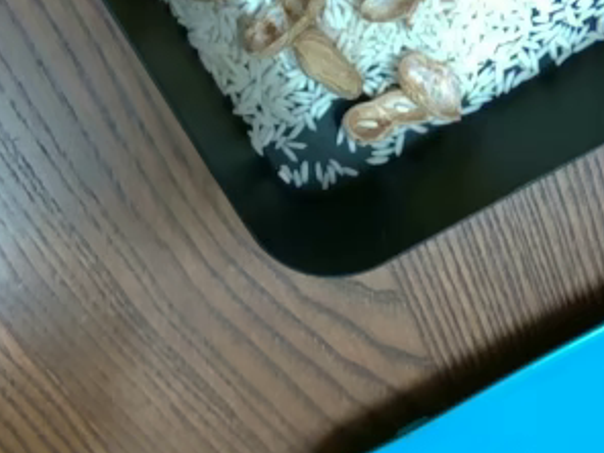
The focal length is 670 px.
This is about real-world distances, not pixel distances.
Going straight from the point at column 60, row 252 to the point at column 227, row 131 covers 2.6 inches.
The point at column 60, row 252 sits 7.9 inches from the camera.
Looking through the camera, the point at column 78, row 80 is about 7.2 inches away.
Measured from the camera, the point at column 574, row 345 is 8.8 inches away.
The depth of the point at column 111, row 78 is 7.3 inches.
